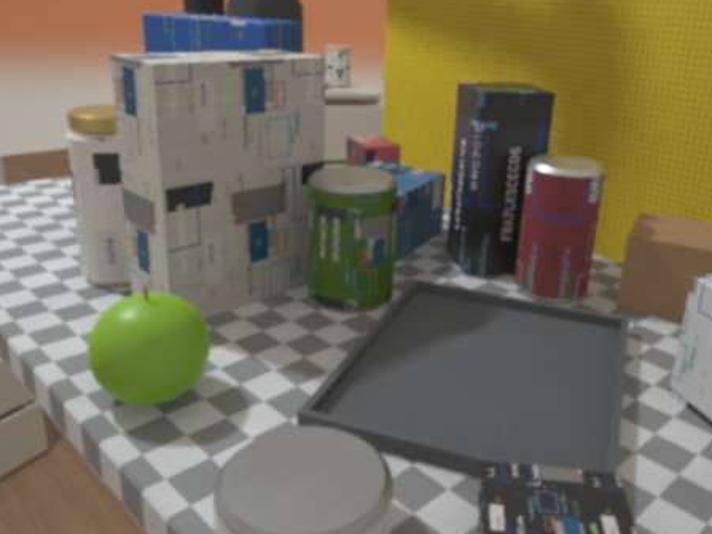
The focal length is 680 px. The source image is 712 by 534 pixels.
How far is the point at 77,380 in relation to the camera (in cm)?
47.3

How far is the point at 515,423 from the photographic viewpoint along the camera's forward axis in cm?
42.6

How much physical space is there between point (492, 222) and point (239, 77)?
10.50 inches

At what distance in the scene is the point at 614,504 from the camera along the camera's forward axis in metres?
0.320

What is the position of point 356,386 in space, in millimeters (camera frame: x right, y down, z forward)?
(0, 80, 463)

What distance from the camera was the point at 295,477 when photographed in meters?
0.331

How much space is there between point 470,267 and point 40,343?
367 millimetres

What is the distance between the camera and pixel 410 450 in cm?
39.5

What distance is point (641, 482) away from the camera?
0.380m

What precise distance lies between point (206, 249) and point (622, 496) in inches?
13.67

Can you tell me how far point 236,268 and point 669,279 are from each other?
36.3 centimetres

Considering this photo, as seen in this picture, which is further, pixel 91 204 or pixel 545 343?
pixel 91 204

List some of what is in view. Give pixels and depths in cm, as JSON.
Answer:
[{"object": "can", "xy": [558, 227], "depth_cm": 56.7}]

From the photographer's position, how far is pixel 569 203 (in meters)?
0.557

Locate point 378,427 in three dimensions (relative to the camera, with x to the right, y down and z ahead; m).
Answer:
(0.013, 0.095, 0.405)

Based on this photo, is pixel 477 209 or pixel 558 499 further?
pixel 477 209

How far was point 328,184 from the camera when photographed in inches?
21.05

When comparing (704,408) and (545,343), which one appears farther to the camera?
(545,343)
